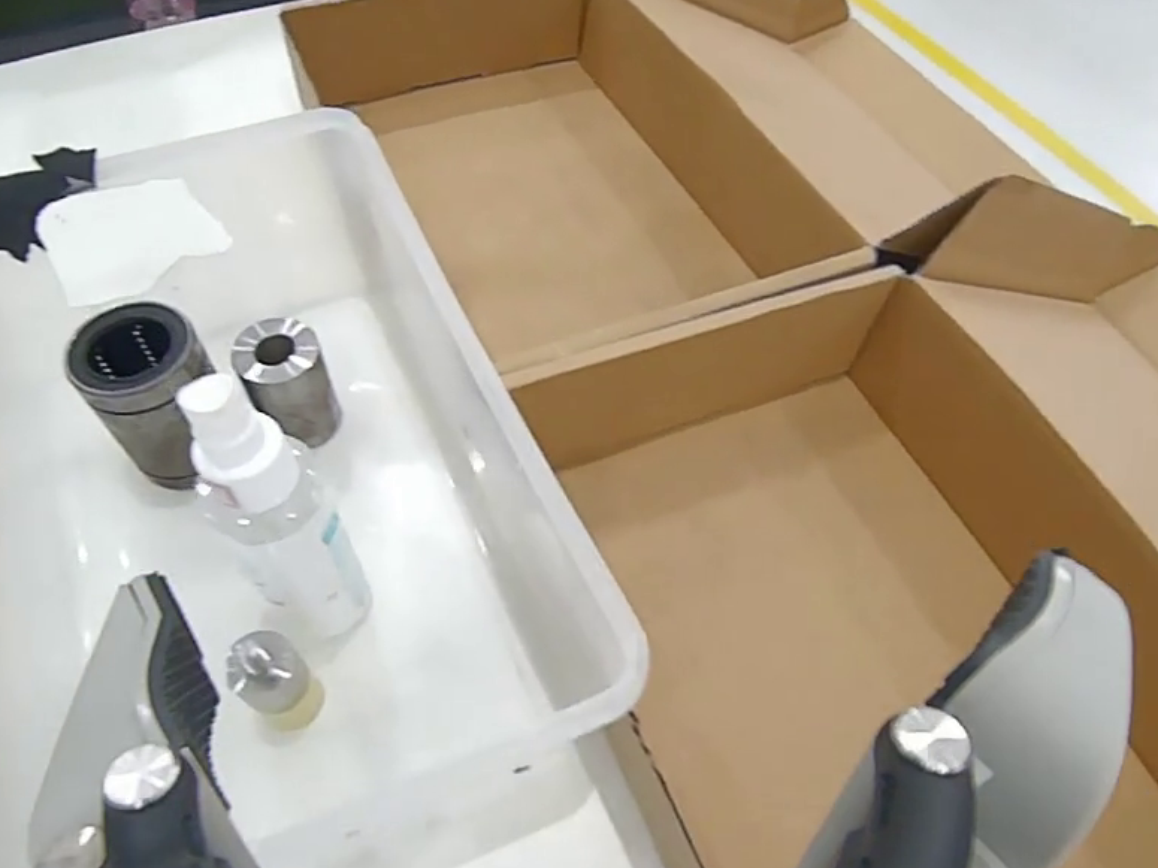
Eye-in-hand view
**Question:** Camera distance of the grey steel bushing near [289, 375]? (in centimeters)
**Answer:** ~30.8 cm

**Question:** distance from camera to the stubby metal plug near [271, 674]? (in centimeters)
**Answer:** ~24.9 cm

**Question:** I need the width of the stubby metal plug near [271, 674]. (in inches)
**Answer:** ~0.9 in

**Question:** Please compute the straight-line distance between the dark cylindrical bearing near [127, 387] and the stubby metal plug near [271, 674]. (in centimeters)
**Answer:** ~13.1 cm

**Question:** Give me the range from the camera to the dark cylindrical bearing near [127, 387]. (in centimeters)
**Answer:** ~27.9 cm

